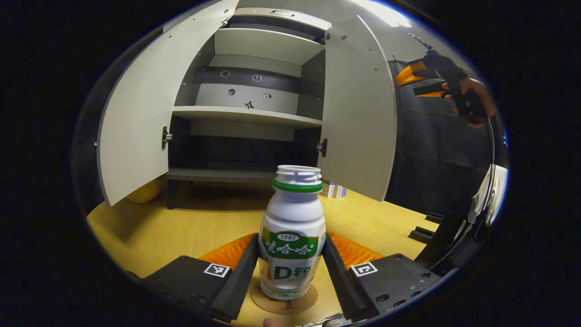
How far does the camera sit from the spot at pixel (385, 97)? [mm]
around 228 millimetres
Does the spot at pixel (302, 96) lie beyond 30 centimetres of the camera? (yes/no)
yes
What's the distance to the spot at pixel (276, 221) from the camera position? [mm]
around 96 millimetres
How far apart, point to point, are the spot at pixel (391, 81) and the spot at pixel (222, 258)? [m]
around 0.411 metres
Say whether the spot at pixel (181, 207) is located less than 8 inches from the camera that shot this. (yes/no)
no
